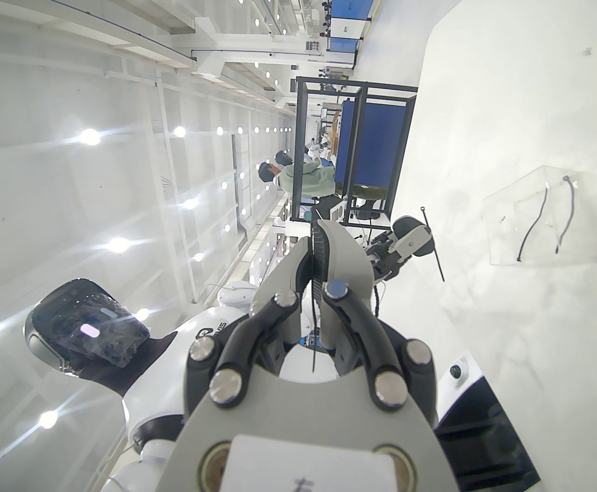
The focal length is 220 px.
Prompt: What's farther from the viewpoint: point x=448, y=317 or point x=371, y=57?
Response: point x=371, y=57

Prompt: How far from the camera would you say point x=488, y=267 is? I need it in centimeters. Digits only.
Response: 32

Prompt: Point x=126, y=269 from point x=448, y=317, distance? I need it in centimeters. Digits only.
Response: 431

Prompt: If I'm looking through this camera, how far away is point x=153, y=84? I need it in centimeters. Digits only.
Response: 347

